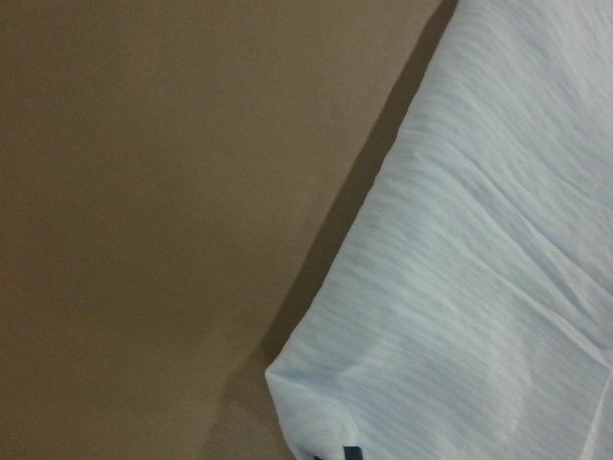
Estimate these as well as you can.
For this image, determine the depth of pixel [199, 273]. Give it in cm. 16.4 cm
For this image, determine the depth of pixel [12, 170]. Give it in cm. 14.7 cm
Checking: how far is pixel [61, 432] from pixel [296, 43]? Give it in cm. 16.5 cm
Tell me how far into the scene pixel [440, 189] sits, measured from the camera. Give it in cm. 17.8 cm
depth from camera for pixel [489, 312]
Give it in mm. 192 mm
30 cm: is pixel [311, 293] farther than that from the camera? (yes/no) no
